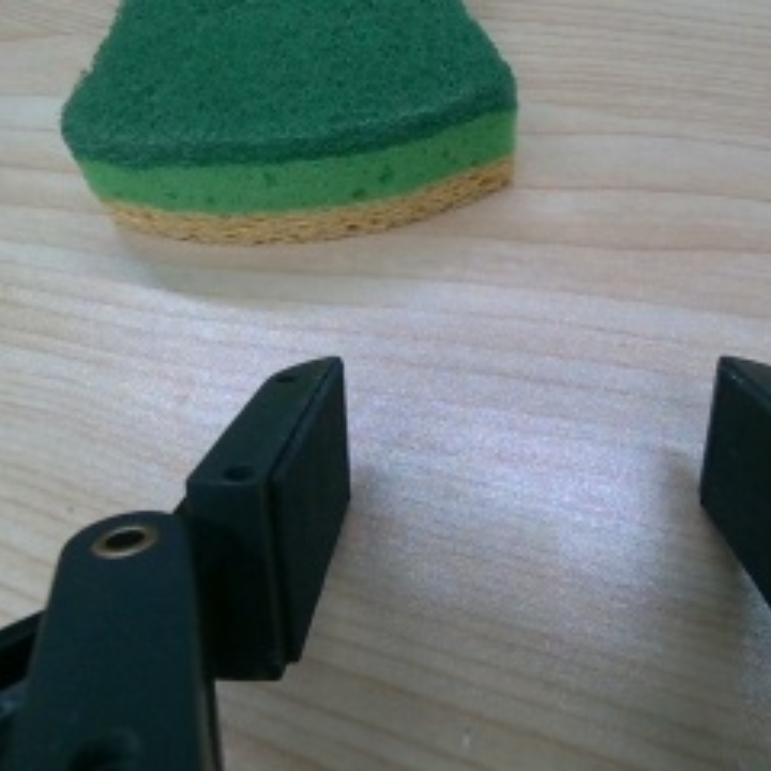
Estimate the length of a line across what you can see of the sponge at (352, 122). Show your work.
Actual size ≈ 7.7 cm
Opposite edges: (62, 122), (515, 122)
Apparent size = 515 − 62 = 453 px
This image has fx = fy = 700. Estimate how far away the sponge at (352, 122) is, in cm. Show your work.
Distance = focal length × actual size ÷ apparent size = 700 × 7.7 ÷ 453 = 11.9 cm
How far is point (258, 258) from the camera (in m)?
0.134
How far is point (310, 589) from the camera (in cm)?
7.7
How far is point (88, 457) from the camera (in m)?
0.115
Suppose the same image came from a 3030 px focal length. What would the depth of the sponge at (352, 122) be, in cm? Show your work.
Distance = focal length × actual size ÷ apparent size = 3030 × 7.7 ÷ 453 = 51.5 cm
